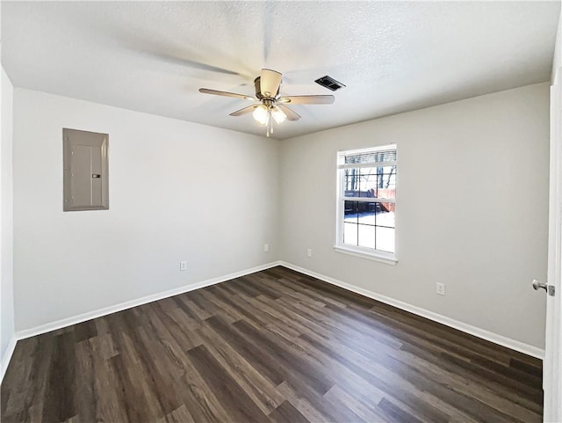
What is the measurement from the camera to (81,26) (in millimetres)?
1427

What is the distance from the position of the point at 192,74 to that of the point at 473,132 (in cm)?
269

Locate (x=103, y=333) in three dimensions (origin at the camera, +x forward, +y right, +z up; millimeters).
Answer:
(2416, -1781, -1222)

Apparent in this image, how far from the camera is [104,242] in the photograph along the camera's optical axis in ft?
9.09

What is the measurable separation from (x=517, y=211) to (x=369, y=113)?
1.77 meters

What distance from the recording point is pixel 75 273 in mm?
2600

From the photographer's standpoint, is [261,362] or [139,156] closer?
[261,362]

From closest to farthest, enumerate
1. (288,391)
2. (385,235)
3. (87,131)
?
(288,391) → (87,131) → (385,235)

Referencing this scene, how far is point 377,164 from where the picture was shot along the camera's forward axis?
328 cm

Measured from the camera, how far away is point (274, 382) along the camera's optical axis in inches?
71.2

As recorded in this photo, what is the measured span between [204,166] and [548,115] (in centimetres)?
371

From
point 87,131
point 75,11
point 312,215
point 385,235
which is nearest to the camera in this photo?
point 75,11

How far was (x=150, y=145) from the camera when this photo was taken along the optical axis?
3061mm

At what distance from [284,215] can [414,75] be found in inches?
118

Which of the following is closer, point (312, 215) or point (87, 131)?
point (87, 131)

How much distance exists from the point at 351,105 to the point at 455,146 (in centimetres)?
116

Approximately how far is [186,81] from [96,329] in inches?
103

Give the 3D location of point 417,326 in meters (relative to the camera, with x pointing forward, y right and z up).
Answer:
(2.55, 1.44, -1.21)

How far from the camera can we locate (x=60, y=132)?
2.46m

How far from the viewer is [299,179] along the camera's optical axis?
13.9 ft

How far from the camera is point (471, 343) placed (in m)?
2.27

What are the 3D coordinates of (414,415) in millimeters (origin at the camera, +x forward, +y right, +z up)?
(1541, 850, -1301)

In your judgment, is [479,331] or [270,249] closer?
[479,331]
